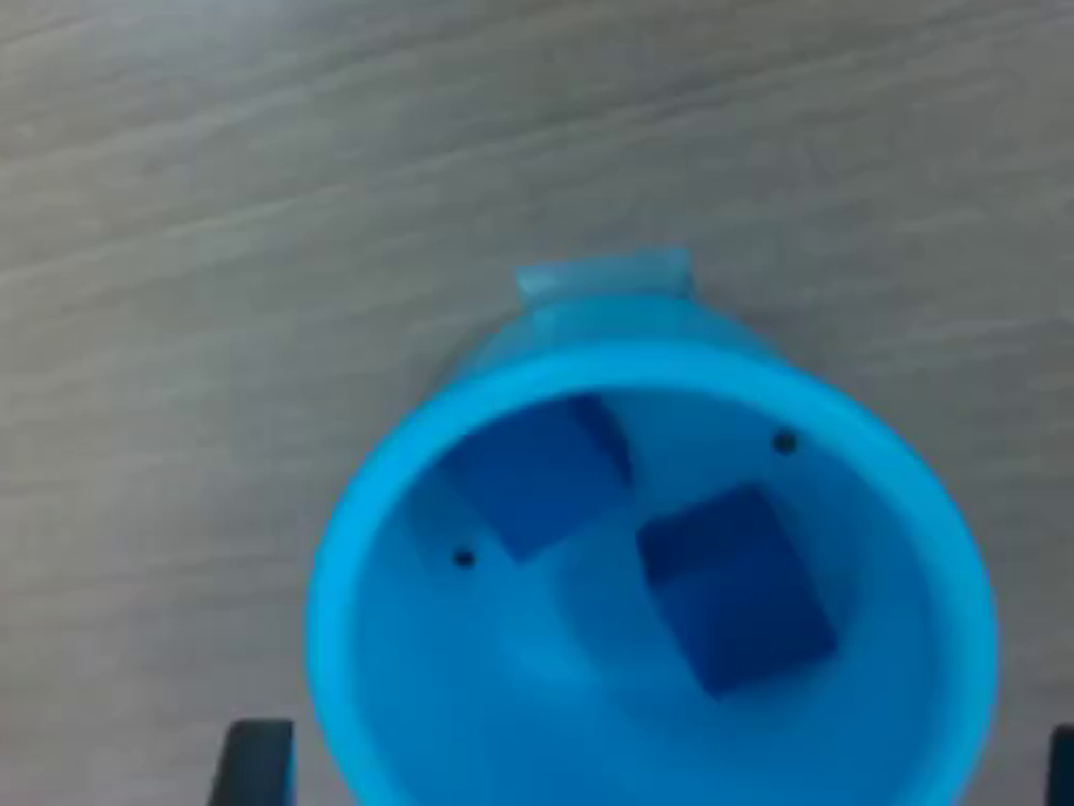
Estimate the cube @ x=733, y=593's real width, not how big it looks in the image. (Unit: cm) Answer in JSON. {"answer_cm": 2.6}
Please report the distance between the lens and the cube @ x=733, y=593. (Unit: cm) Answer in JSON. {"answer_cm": 23.1}
